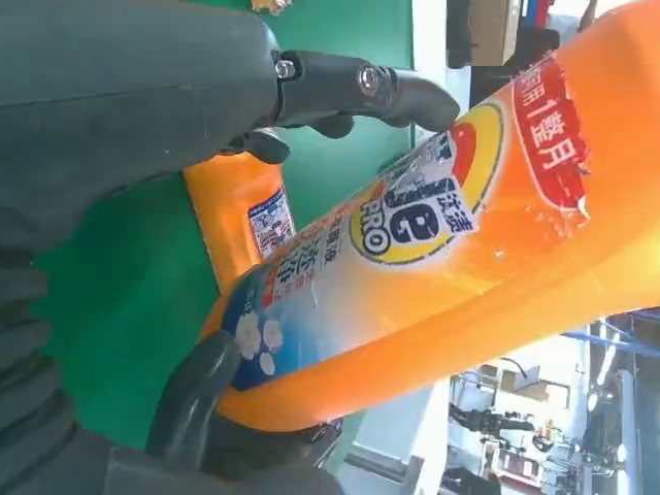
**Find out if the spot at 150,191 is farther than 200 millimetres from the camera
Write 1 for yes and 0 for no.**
1

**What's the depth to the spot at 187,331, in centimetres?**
40.0 centimetres

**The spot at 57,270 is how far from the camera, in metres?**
0.290 metres

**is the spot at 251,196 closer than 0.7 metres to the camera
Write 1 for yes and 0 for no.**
1

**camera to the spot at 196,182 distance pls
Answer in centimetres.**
33.3 centimetres

